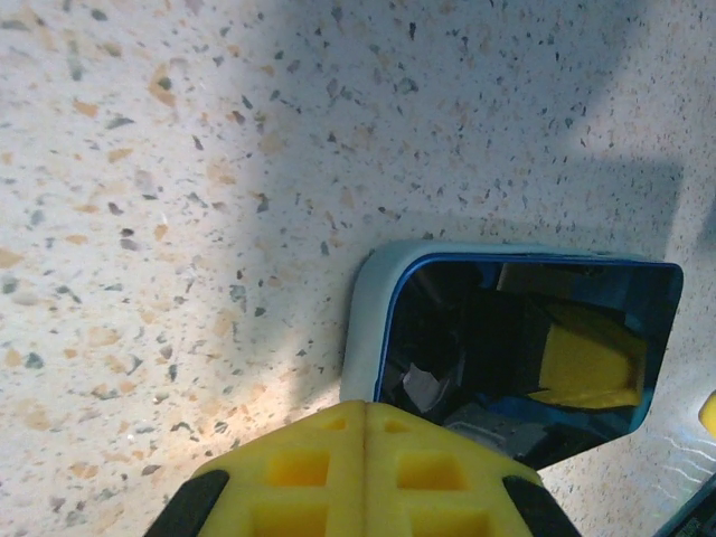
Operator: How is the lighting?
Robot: Uneven, with bright patches and shadows.
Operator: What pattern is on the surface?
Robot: Tan and grey speckles on a pale background.
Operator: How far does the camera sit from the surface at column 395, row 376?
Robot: About 100 mm.
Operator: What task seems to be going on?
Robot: A gripper seems to be reaching toward an open container with a few items inside.
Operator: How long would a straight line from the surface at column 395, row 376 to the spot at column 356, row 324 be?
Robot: About 16 mm.
